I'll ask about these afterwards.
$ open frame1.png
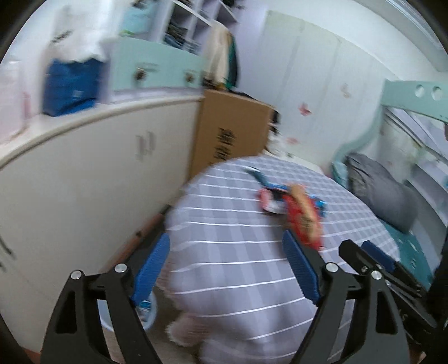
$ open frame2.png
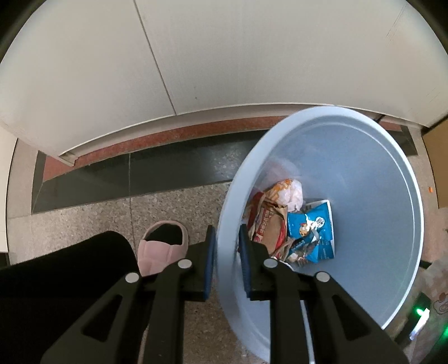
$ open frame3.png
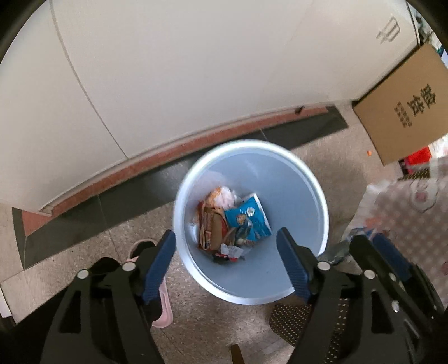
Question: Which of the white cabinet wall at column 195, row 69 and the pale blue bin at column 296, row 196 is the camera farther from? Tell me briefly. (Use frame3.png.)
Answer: The pale blue bin.

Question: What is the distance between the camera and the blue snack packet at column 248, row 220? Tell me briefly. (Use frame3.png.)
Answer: About 39.9 centimetres from the camera.

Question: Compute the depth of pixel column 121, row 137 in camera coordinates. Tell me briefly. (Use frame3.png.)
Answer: About 30.2 centimetres from the camera.

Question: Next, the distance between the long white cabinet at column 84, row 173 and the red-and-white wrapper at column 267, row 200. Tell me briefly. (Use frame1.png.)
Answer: 56.5 centimetres

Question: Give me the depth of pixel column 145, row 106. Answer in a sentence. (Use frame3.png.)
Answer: It's roughly 26.6 centimetres from the lens.

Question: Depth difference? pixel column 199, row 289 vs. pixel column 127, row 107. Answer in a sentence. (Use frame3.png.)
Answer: It's 17.6 centimetres farther away.

